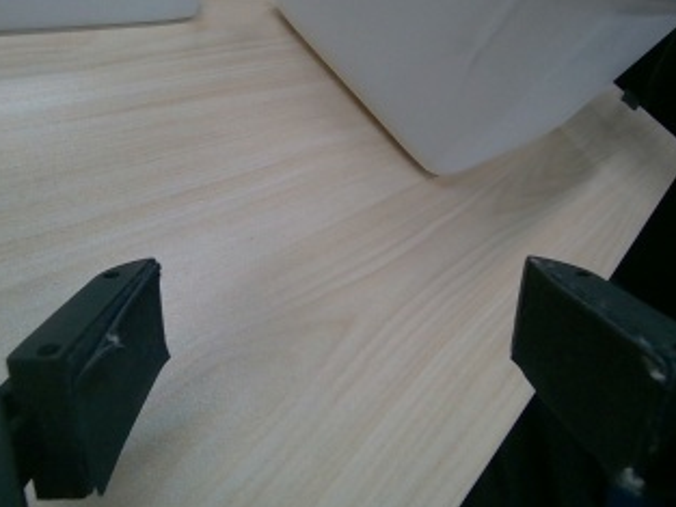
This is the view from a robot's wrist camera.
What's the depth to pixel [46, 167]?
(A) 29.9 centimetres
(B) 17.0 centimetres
(B)
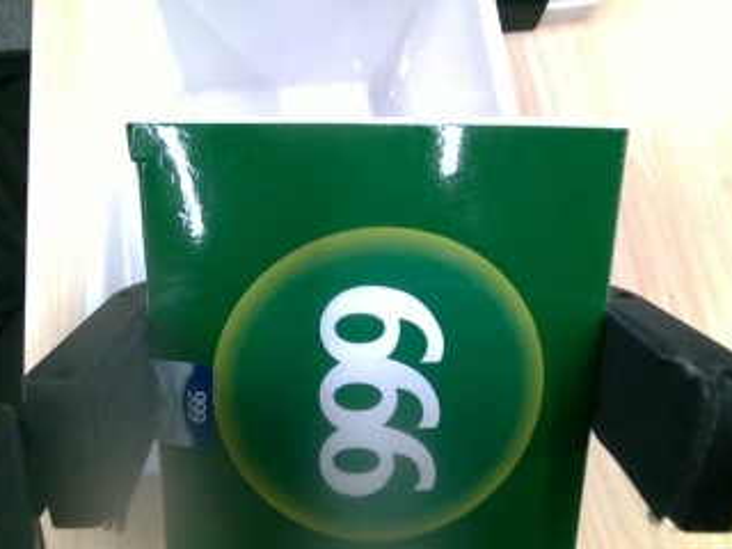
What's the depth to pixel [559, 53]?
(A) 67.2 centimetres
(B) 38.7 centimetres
(B)
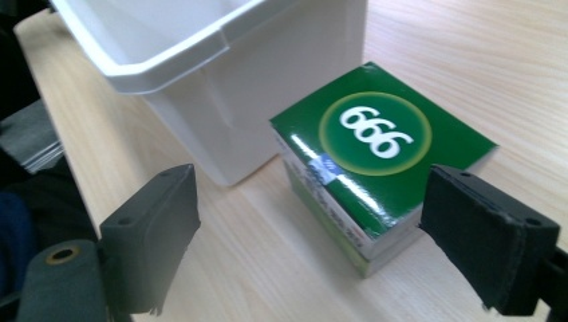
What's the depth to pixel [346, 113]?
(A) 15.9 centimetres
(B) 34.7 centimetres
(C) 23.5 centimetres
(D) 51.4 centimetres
(A)
